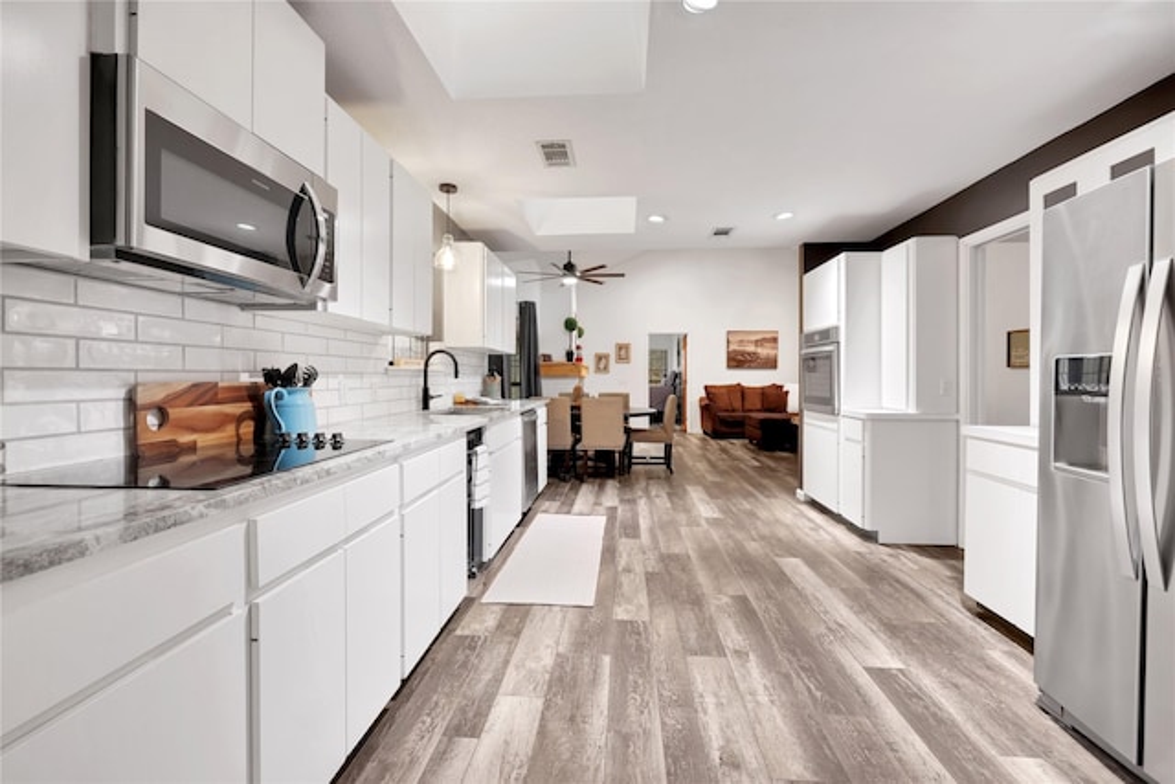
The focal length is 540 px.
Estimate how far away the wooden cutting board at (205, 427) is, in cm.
165.8
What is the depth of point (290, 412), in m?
1.84
